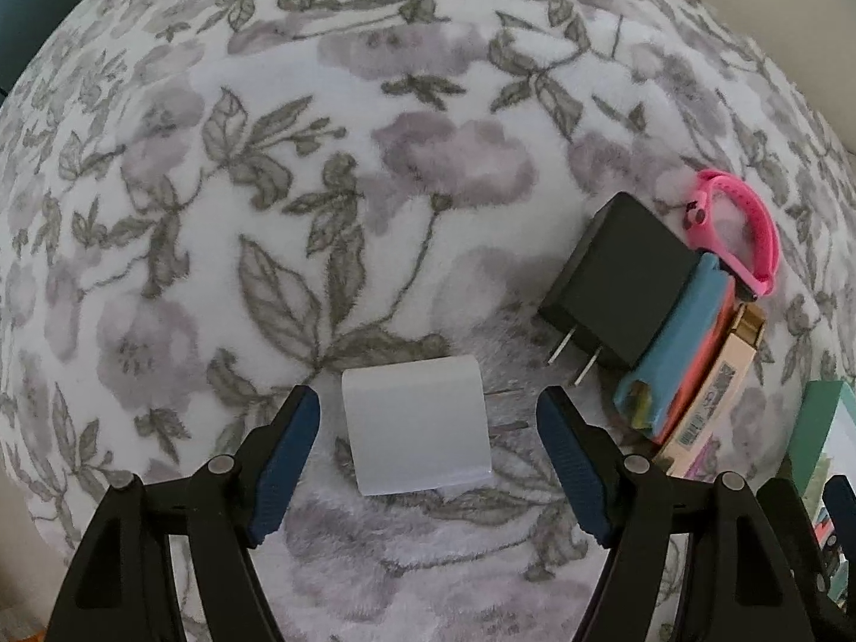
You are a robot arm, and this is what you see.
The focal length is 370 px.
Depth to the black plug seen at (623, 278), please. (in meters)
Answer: 0.111 meters
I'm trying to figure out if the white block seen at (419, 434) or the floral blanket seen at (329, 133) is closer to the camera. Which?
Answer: the white block
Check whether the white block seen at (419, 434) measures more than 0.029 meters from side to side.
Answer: yes
